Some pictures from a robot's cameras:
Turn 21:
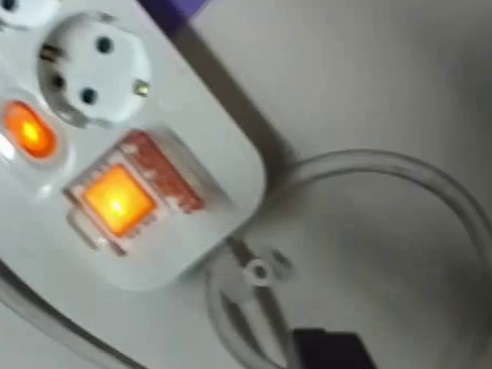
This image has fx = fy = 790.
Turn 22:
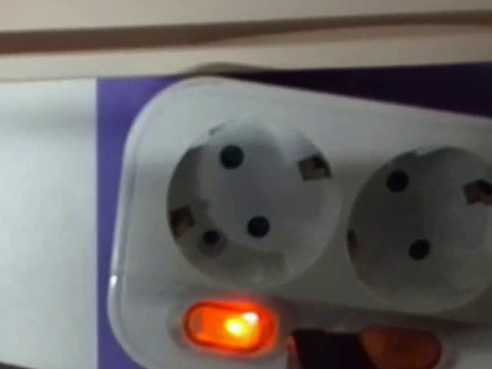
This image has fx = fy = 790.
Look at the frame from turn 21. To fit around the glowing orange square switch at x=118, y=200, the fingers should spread 2 cm.
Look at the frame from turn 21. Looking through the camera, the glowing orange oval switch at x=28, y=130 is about 28 cm away.
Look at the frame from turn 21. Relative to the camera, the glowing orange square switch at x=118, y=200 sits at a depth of 29 cm.
